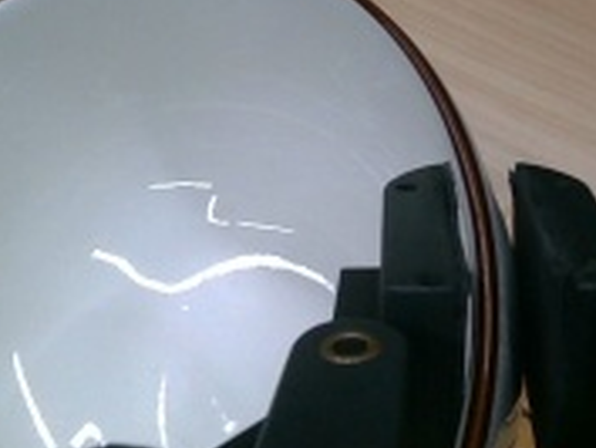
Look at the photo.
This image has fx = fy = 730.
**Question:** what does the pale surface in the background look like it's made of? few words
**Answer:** Light wood or wood-effect laminate

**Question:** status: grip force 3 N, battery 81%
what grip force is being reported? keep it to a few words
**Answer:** 3 N

**Question:** Is the spot at (8, 331) less than 5 inches out from the lens?
**Answer:** no

**Question:** Judging by depth only, is the spot at (52, 378) nearer to the viewer than the spot at (550, 345)?
**Answer:** no

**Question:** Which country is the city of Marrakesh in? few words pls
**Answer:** Morocco

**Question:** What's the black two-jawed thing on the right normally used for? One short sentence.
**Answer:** It is used for gripping and holding objects.

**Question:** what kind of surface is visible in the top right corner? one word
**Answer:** Table

**Question:** Quick one: depth of the bowl near (95, 277), in inches? Use a full sentence.
**Answer:** The bowl near (95, 277) sits 7.3 inches from the camera.

